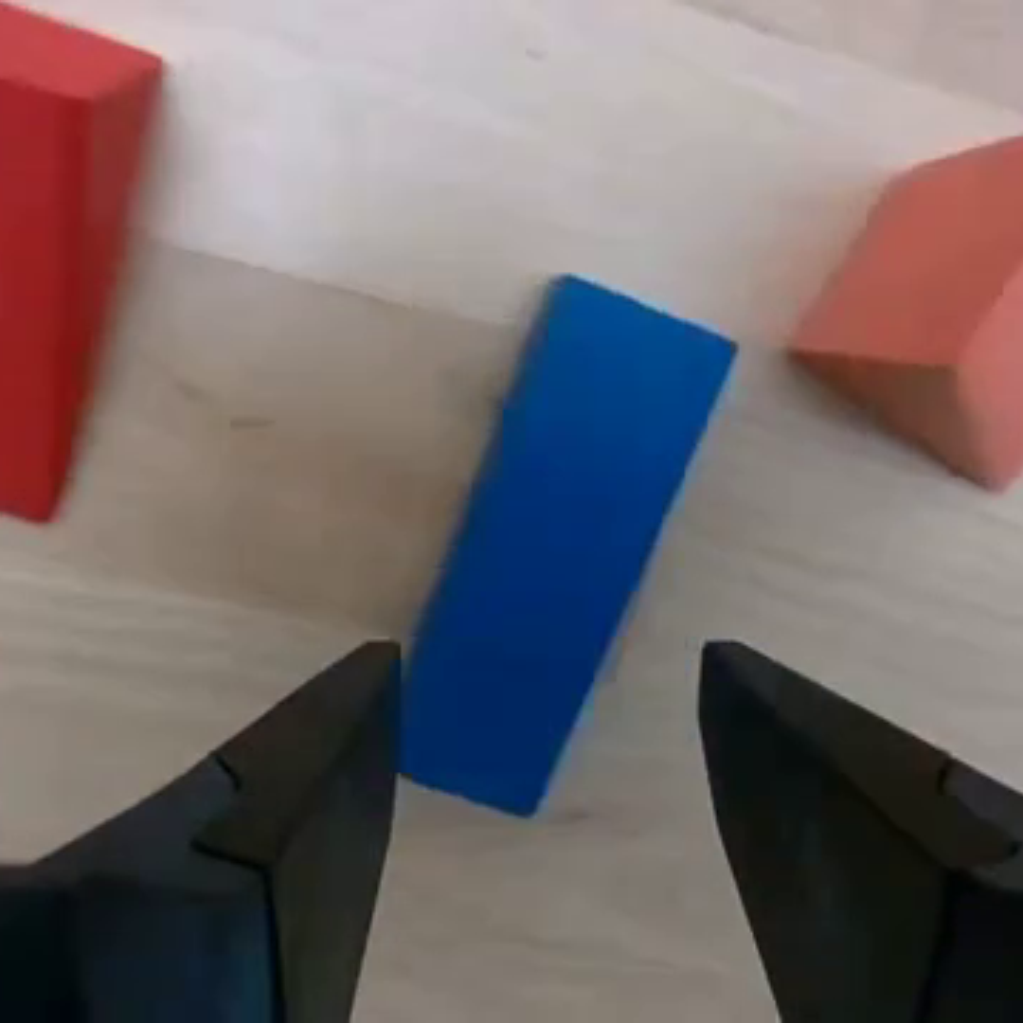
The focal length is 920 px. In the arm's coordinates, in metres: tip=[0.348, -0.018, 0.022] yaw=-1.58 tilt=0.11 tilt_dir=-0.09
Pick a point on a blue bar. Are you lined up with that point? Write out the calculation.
Blue bar: pixel (564, 535)
Going straight down, the gripper lands at: (541, 626)
Error right in the picture ≈ 0.003 m
Error up in the picture ≈ 0.013 m
Picture right, in the arm's axes = (cos(yaw), sin(yaw)) = (cos(-1.58), sin(-1.58)) = (-0.009, -1.000)
Picture up, in the arm's axes = (-sin(yaw), cos(yaw)) = (1.000, -0.009)
Move = error right × picture right + error up × picture up = 0.003 × (-0.009, -1.000) + 0.013 × (1.000, -0.009) = (0.013, -0.003) m
Target = tip + move = (0.348, -0.018) + (0.013, -0.003) = (0.361, -0.021) m
Distance to move = √(0.013² + (-0.003)²) = 0.013 m
Lined up (within 0.02 m)? 0.013 < 0.02, so yes
